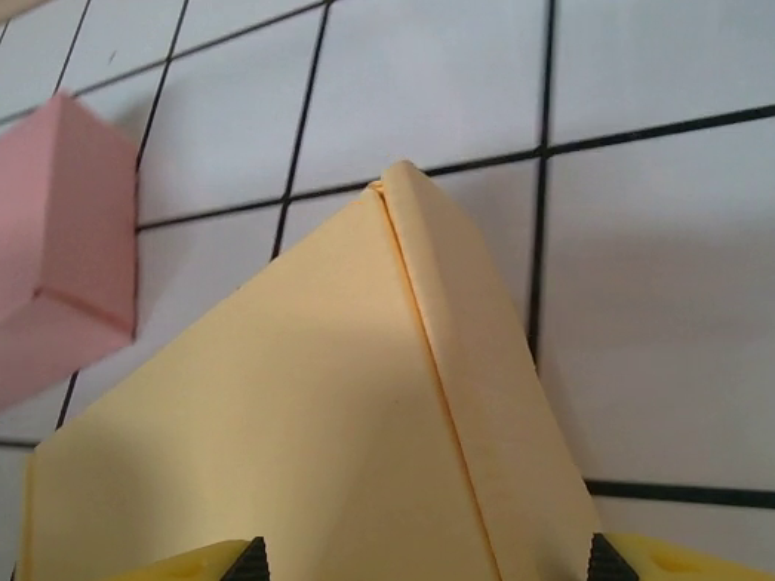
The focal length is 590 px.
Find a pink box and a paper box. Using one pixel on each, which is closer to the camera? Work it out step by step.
Pink box: pixel (39, 212), depth ≈ 22.0 cm
Paper box: pixel (351, 414), depth ≈ 11.1 cm
Comparison: 11.1 < 22.0
Closer to the camera: paper box
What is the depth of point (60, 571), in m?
0.16
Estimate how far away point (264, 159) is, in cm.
23.8
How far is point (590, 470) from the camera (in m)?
0.14
